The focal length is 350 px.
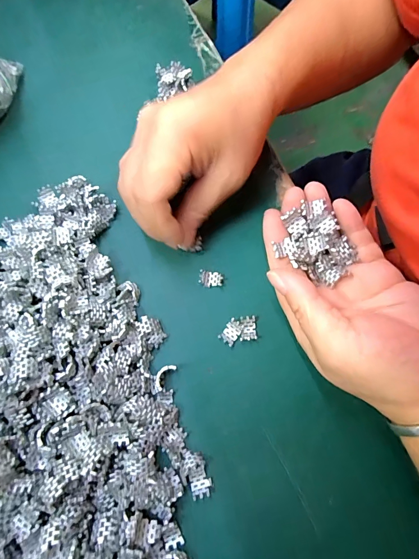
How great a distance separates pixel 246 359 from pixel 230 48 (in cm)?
107.8

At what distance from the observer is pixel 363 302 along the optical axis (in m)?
0.204

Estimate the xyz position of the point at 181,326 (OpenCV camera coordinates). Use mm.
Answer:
(-19, 31, 231)

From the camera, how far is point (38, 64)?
33.0 cm

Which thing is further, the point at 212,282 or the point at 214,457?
the point at 212,282

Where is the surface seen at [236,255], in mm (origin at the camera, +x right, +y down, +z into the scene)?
(20, -17, 248)

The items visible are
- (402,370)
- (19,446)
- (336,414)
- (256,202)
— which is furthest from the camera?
(256,202)

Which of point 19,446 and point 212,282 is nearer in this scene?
point 19,446

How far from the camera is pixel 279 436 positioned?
0.208m

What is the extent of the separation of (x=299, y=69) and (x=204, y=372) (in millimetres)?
207

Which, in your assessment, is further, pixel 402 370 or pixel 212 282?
pixel 212 282

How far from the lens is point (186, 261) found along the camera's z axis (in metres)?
0.251

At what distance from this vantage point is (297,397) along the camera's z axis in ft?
0.708

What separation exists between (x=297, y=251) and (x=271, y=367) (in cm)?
7.6

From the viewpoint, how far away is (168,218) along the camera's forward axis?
205 millimetres

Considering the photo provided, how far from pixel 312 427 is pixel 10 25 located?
0.441 meters

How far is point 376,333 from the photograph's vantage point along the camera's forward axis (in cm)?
16.7

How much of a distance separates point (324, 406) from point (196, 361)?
0.083 metres

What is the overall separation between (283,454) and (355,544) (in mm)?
57

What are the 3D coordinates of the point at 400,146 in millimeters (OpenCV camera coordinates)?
(107, -74, 193)

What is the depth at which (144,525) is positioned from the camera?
0.184 m

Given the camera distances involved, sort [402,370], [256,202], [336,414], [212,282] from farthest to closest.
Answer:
[256,202] → [212,282] → [336,414] → [402,370]

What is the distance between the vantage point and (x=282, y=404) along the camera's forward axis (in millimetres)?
215
